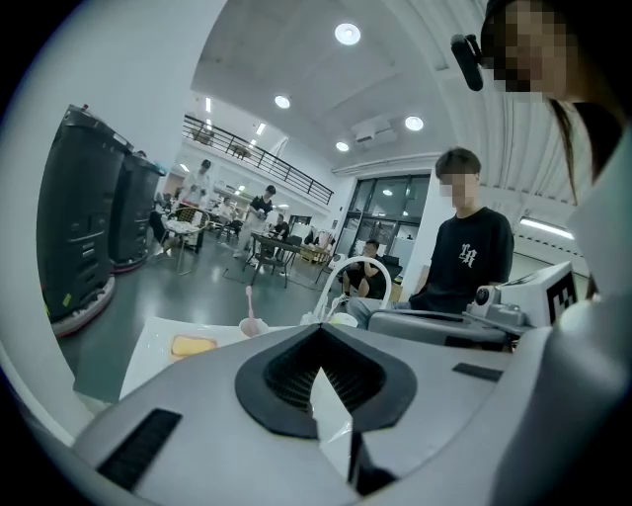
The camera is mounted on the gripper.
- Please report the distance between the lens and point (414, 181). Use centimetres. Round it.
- 464 centimetres.
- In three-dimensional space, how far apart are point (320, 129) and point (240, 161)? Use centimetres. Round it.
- Close to 338 centimetres.
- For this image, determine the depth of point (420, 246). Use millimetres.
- That's 3722 millimetres.
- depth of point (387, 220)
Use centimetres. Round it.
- About 516 centimetres.
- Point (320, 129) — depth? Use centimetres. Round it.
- About 506 centimetres from the camera.
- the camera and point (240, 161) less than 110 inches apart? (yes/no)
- no
